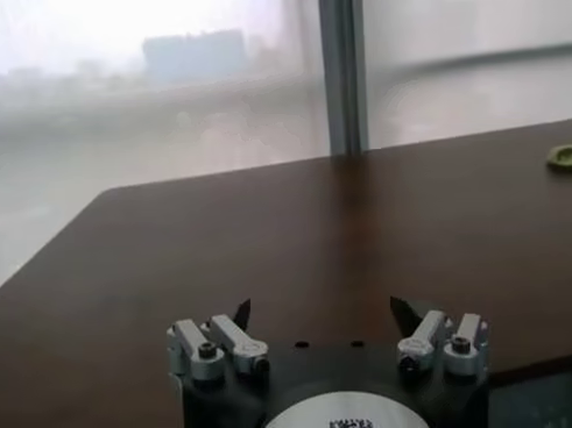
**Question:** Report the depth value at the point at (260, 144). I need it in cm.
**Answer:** Roughly 93.3cm from the viewpoint.

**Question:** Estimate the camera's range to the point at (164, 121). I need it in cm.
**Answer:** Maybe 88.8cm.

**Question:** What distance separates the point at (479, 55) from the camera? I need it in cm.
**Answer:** 90.7cm.

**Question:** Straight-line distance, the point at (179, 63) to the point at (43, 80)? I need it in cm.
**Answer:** Around 27.9cm, point to point.

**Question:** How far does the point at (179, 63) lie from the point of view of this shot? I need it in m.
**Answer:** Around 0.847m.

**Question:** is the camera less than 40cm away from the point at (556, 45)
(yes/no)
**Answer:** No

